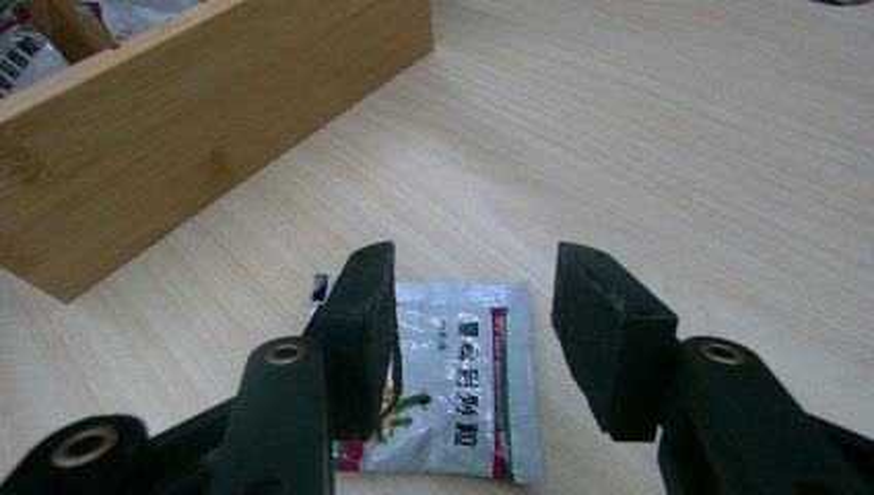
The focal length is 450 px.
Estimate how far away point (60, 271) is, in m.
0.179
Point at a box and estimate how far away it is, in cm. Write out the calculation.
Position in the image: (135, 137)
Edges: (146, 34), (245, 178)
Size in the image = √((245 − 146)² + (178 − 34)²) = 175 px
Real size ≈ 7.2 cm
Depth = focal length × real size ÷ size in the image = 450 × 7.2 ÷ 175 = 18.5 cm
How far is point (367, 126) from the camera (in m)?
0.238
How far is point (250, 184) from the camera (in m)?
0.220
